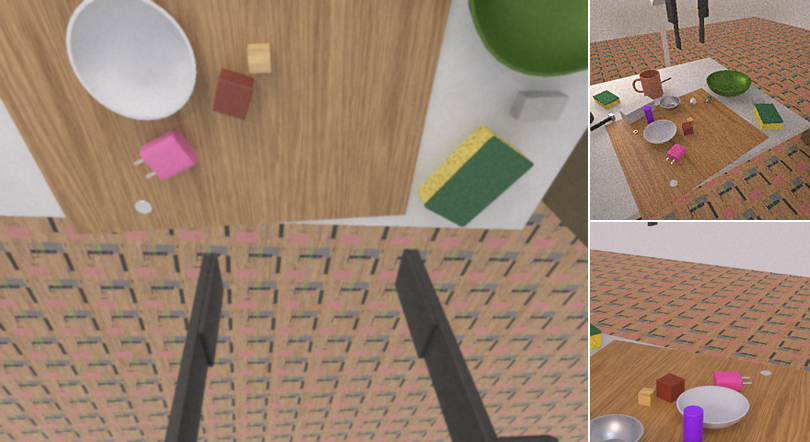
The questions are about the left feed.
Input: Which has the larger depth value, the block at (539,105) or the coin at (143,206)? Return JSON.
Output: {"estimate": "coin"}
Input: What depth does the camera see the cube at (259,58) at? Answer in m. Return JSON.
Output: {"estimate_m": 0.335}
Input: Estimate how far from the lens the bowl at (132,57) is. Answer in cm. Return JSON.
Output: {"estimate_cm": 34.3}
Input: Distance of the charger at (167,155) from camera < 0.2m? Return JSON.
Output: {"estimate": false}
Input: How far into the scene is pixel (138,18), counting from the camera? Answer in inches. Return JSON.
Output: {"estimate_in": 12.7}
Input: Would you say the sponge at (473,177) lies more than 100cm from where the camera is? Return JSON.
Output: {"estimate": false}
